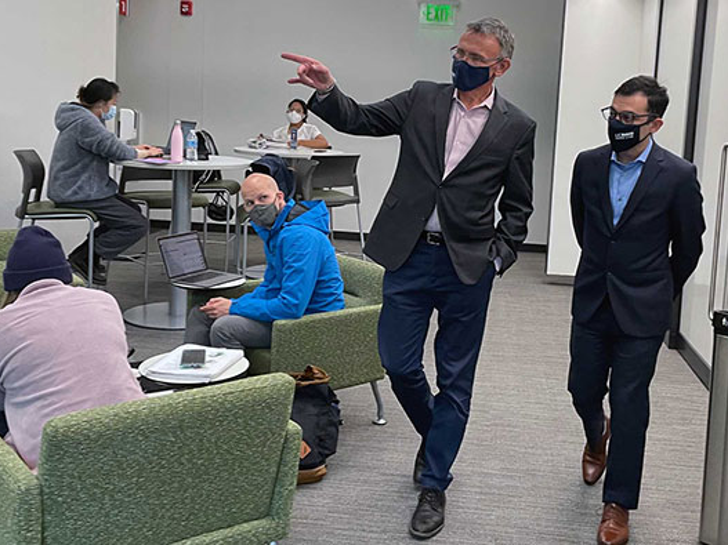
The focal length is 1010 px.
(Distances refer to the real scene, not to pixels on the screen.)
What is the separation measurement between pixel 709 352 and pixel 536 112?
5055mm

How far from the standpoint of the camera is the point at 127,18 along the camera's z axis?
34.5ft

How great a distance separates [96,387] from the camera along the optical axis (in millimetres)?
2432

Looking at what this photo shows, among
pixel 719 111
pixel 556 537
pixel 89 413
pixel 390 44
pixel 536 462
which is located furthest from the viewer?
pixel 390 44

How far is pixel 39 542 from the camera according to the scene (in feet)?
7.14

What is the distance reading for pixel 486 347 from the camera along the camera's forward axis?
6261 millimetres

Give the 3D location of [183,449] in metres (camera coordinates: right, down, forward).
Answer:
(-0.42, 0.41, 2.33)

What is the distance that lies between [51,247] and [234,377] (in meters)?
0.87

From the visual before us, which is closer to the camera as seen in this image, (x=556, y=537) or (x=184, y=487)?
(x=184, y=487)

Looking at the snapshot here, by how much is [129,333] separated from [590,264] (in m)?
3.49

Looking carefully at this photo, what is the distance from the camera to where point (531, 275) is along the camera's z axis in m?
9.02

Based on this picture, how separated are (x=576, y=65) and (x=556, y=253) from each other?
1.50 m

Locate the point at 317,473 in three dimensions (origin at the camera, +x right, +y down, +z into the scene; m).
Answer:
(-0.18, 0.76, 3.81)

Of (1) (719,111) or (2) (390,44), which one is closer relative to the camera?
(1) (719,111)

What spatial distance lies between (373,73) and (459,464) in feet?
22.4

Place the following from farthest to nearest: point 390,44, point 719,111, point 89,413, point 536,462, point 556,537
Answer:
point 390,44, point 719,111, point 536,462, point 556,537, point 89,413

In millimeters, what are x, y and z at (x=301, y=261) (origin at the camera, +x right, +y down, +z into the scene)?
(-248, -44, 4027)

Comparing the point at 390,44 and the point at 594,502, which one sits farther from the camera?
the point at 390,44

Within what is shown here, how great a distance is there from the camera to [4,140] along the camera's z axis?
22.6ft

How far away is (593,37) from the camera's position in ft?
26.0

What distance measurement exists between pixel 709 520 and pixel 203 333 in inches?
85.0

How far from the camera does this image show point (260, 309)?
4063 millimetres

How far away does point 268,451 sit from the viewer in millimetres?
2545
